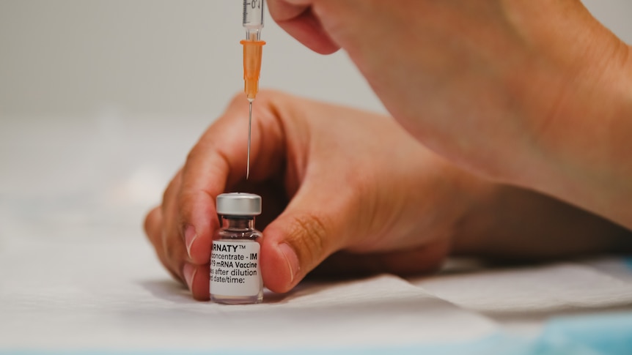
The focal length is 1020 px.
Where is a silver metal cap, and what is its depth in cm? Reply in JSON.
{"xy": [239, 204], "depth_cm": 31.2}
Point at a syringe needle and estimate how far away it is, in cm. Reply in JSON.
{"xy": [248, 138], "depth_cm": 34.0}
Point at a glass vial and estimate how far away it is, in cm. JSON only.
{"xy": [236, 251], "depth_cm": 30.9}
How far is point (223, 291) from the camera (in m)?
0.314
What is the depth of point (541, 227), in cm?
42.9
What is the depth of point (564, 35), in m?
0.309
